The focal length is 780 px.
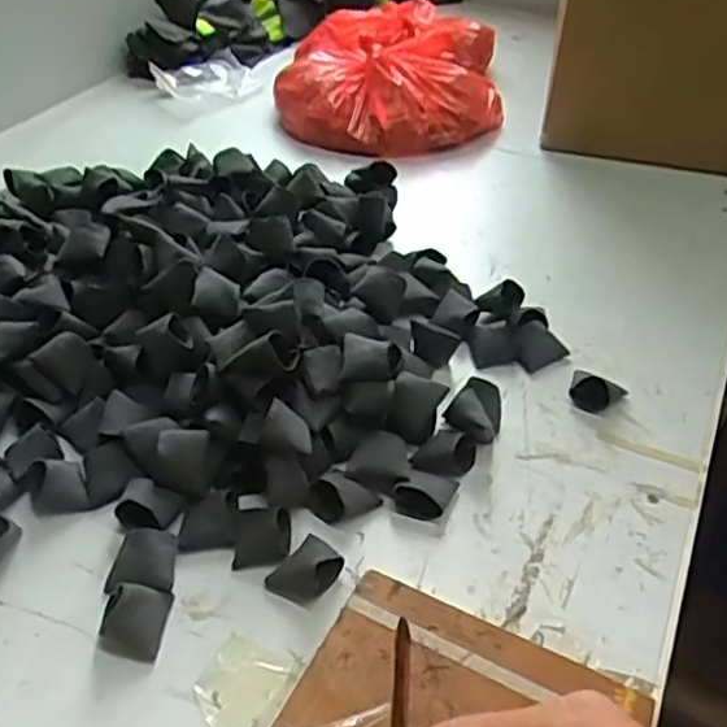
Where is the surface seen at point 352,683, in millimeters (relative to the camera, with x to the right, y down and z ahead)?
(-6, 178, 433)

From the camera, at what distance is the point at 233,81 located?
41.88 inches

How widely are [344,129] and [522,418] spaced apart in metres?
0.503

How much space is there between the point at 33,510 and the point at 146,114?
665mm

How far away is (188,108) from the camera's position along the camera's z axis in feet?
3.390

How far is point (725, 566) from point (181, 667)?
76.4 cm

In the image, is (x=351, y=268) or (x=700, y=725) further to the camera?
(x=700, y=725)

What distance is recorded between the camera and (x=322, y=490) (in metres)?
0.535

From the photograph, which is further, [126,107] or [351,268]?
[126,107]

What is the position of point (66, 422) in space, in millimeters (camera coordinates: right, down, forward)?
(-222, 44, 583)

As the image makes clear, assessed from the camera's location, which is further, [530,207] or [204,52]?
[204,52]

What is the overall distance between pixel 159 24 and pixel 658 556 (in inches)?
36.74

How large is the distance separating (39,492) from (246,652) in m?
0.186

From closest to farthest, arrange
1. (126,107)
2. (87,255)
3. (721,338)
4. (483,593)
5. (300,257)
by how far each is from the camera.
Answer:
(483,593), (87,255), (300,257), (721,338), (126,107)

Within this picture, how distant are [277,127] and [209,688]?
731 mm

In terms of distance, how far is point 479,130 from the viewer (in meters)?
0.960

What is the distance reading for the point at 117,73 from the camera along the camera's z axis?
111.5 centimetres

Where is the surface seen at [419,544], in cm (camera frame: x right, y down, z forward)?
(3.8, 12.1, 52.0)

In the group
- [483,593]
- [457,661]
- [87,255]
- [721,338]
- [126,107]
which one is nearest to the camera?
[457,661]

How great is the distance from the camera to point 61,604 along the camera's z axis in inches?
18.78

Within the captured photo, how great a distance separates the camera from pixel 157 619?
0.460 metres

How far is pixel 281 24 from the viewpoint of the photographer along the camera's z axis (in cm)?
120.5

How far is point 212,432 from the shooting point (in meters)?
0.535
